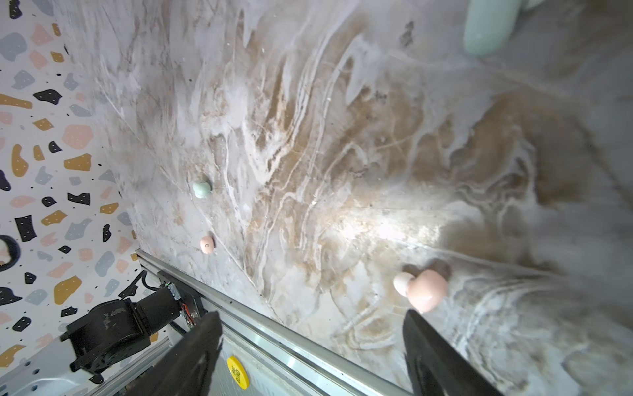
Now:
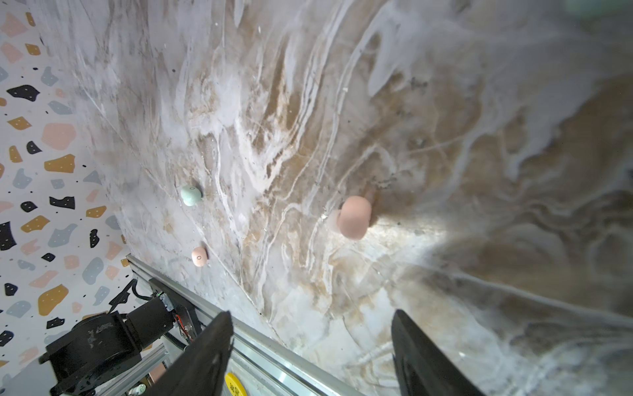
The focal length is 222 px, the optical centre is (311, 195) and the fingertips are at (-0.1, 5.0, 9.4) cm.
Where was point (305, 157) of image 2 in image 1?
[299, 153]
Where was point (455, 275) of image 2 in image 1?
[412, 245]
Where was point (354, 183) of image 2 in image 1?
[336, 173]
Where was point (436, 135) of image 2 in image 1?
[394, 134]
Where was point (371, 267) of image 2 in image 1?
[351, 243]
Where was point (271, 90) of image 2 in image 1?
[272, 99]
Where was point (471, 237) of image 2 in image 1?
[422, 214]
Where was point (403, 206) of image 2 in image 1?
[373, 190]
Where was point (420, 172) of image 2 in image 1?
[384, 163]
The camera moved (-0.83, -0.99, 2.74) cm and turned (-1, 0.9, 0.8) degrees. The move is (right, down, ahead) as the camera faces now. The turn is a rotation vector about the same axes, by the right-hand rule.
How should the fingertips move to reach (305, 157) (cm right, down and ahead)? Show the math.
Same point in image 1: (299, 153)
Lens distortion: small, but non-square pixels can throw off triangulation
Depth by eye ≈ 12.8 cm
Right of the camera = (x − centre x) × depth / focal length = (305 − 311) × 12.8 / 222 = -0.3 cm
Down from the camera = (y − centre y) × depth / focal length = (157 − 195) × 12.8 / 222 = -2.2 cm
Offset = (right, down, depth) − fingertips = (-0.3, -2.2, 12.8) − (-0.1, 5.0, 9.4) = (-0.2, -7.2, 3.4) cm
Between the fingers? no
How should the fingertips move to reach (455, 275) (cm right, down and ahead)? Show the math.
Same point in image 1: (412, 245)
Lens distortion: small
Without the rotation = (412, 245) rotated by (1, -0.9, -0.8) degrees = (408, 239)
Shift in x = 408 − 455 = -47 px
Pixels from centre = 408 − 311 = 97 px
Depth = (focal length × move right − pixels from centre × move ahead) / shift = (222 × (-0.83) − 97 × 2.74) / (-47) = (-184.26 − 265.78) / (-47) = -450.04 / (-47) = 9.6 cm
Right of the camera ≈ 6.2 cm
Down from the camera ≈ 3.2 cm
Offset = (right, down, depth) − fingertips = (6.2, 3.2, 9.6) − (-0.1, 5.0, 9.4) = (6.3, -1.8, 0.2) cm
Between the fingers? no
